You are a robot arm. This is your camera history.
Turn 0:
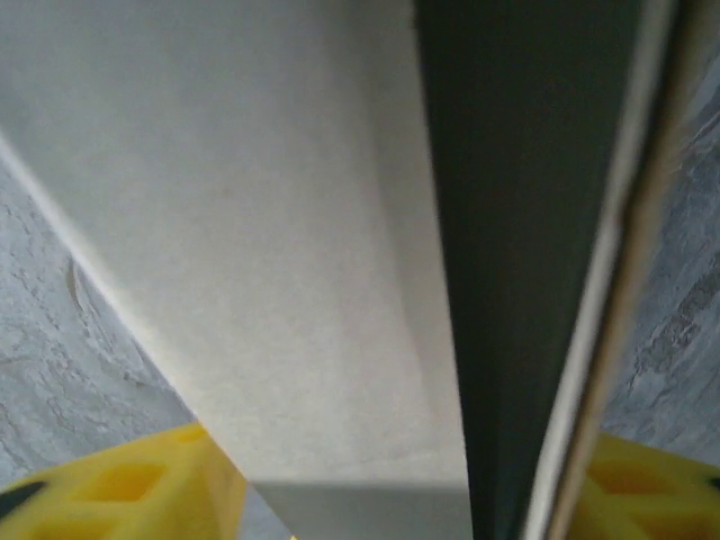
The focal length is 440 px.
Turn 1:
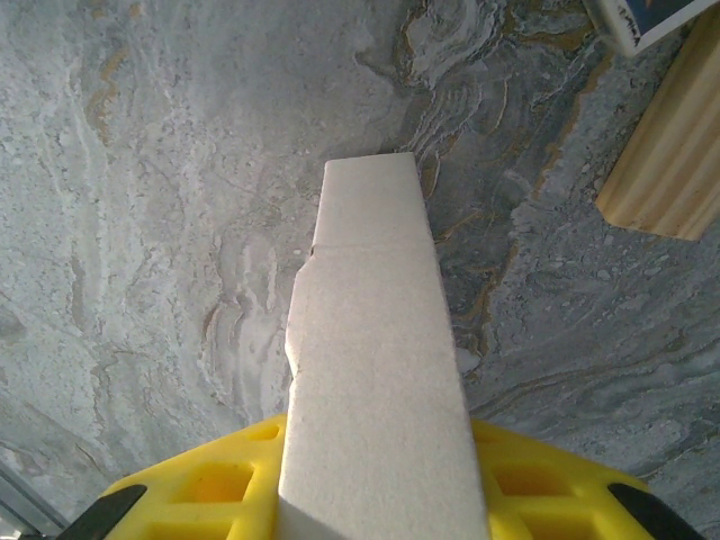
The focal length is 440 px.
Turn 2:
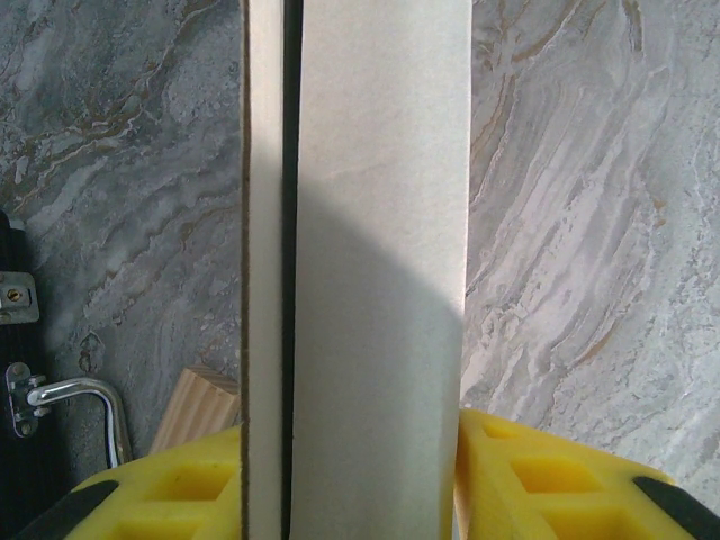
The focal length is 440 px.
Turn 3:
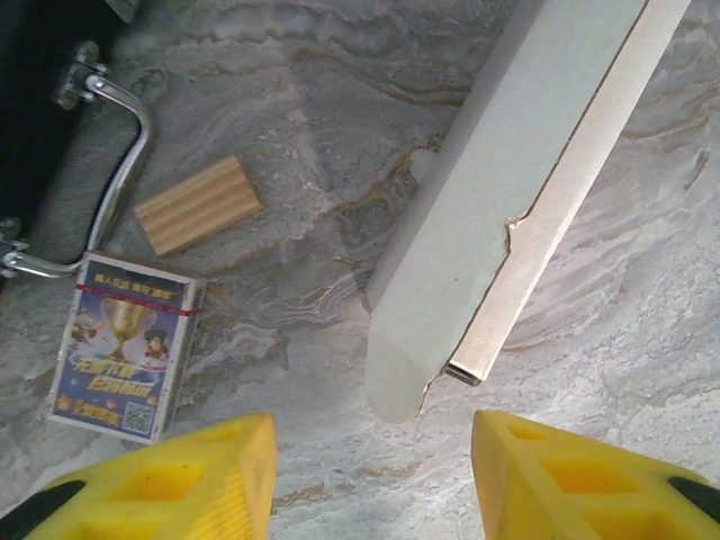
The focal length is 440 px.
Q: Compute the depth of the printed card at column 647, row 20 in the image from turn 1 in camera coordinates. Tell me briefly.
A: 9.7 cm from the camera.
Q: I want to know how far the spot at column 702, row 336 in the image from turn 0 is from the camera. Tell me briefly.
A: 31.3 cm.
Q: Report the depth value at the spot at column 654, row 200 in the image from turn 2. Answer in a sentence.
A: The camera is 18.1 cm from the spot at column 654, row 200 in the image from turn 2.
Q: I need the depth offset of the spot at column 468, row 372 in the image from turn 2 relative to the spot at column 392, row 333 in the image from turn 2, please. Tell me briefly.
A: Estimated 12.4 cm.
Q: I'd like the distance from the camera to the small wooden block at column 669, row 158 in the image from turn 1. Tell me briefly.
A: 12.0 cm.
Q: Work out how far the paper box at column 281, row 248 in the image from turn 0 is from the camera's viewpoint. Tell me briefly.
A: Looks like 4.8 cm.
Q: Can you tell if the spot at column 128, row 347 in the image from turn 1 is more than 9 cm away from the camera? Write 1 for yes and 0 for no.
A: 1
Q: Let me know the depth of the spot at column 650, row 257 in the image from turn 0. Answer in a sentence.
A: Its depth is about 24.7 cm.
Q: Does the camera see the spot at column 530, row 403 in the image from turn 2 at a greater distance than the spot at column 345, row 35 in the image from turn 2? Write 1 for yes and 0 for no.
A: 1
